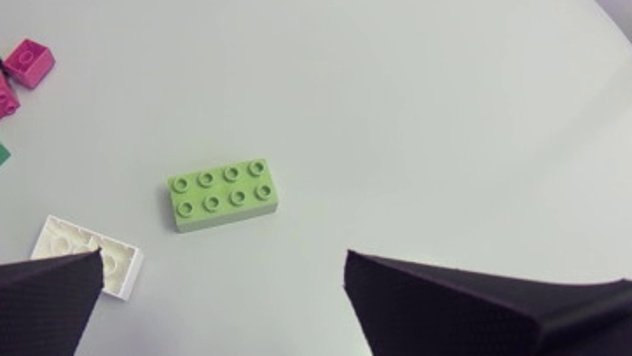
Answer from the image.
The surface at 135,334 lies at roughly 20.5 cm from the camera.
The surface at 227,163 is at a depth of 26.1 cm.
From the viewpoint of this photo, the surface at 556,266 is 28.2 cm away.
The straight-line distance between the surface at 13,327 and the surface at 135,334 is 16.8 cm.
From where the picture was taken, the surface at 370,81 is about 31.6 cm away.
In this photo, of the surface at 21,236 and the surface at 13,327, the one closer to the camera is the surface at 13,327.
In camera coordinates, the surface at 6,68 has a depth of 23.5 cm.
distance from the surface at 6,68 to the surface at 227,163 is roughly 19.9 cm
